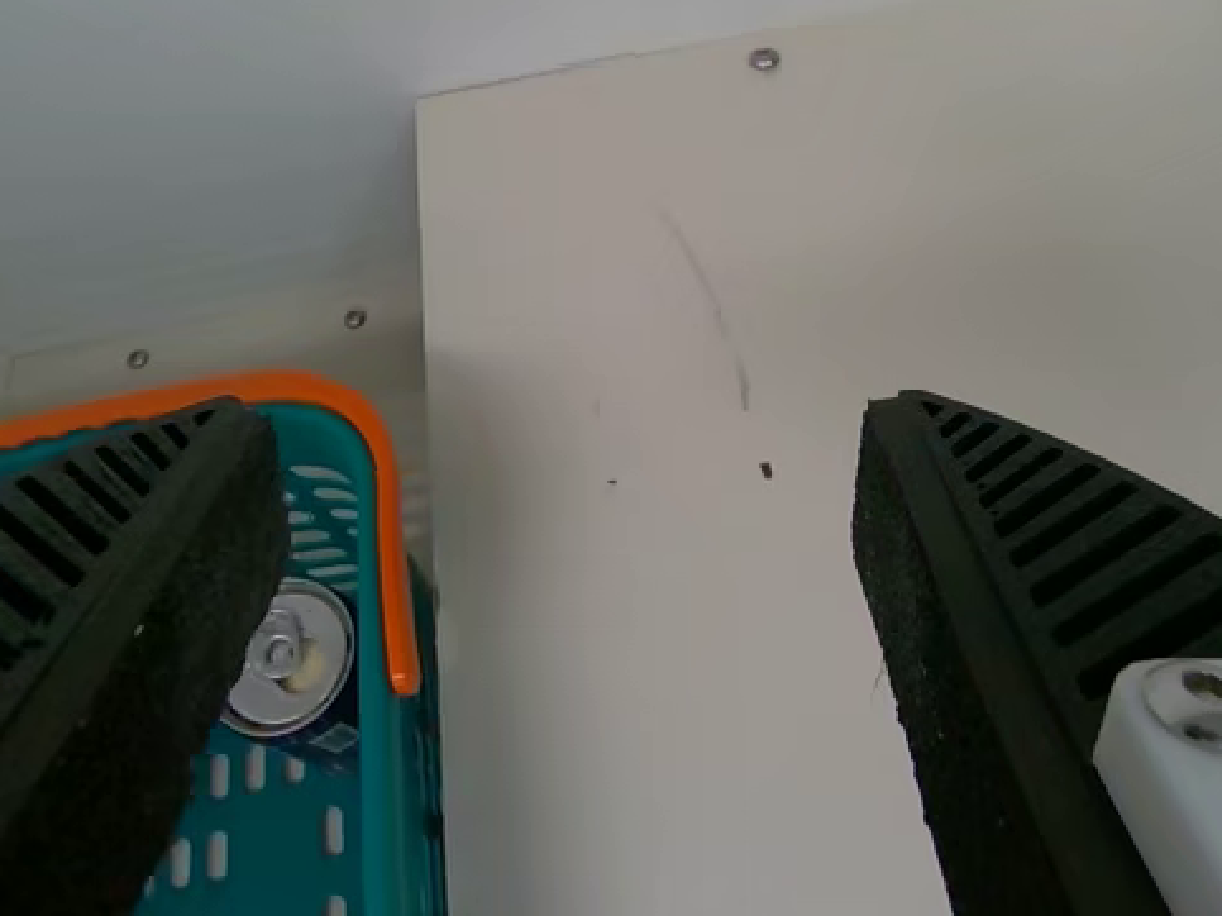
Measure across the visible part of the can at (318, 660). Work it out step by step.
Actual size: about 5.1 cm
Opposite edges: (285, 747), (343, 598)
Size in the image = sqrt((343 - 285)^2 + (747 - 598)^2) = 160 px
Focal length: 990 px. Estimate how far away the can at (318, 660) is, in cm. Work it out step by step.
Distance = focal length * actual size / size in the image = 990 * 5.1 / 160 = 31.6 cm
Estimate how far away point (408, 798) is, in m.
0.278
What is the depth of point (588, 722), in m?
0.332
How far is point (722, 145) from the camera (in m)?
0.446
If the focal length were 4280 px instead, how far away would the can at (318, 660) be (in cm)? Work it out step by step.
Distance = focal length * actual size / size in the image = 4280 * 5.1 / 160 = 136.4 cm
